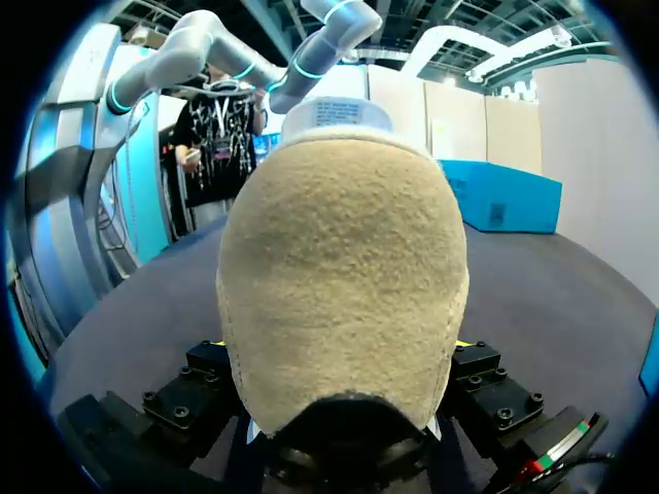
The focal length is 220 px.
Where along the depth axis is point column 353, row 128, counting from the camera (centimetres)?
5.2 centimetres.
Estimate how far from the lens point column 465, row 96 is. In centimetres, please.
167.1 centimetres.
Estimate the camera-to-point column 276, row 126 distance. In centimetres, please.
156.0 centimetres.
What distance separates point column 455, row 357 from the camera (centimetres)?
6.8 centimetres.
